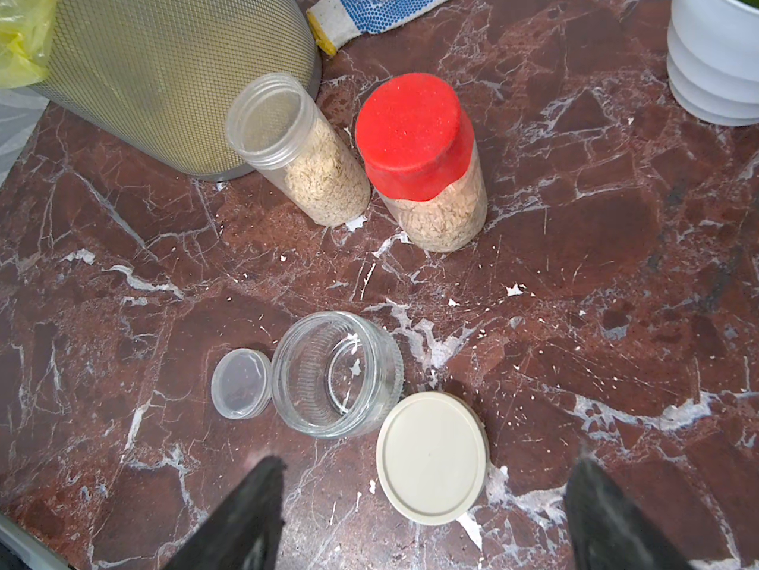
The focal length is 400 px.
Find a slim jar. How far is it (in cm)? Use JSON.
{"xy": [298, 132], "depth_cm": 28.1}
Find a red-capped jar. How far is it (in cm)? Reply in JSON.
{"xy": [417, 147], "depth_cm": 22.9}
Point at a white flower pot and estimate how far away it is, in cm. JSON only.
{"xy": [750, 60], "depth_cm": 23.9}
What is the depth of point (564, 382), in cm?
28.9
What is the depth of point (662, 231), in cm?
30.3
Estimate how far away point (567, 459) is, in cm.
27.4
